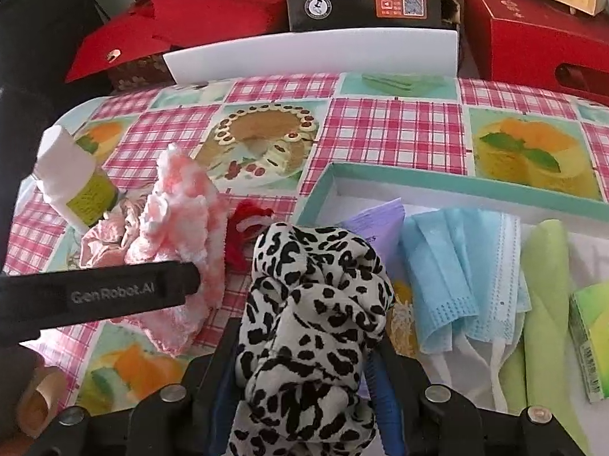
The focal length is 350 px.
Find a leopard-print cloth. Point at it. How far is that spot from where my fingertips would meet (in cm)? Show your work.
Where the fingertips would meet: at (303, 331), depth ≈ 12.9 cm
Leopard-print cloth: at (321, 294), depth ≈ 10.2 cm
Ahead = object depth - fingertip depth = 10.2 - 12.9 = -2.7 cm
Right of the fingertips ≈ 0.5 cm
Down from the fingertips ≈ -1.9 cm
Total distance = √(ahead² + right² + down²) = √((-2.7)² + 0.5² + (-1.9)²) = 3.3 cm
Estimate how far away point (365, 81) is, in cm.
32.4
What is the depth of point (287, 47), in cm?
38.5
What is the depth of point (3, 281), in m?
0.083
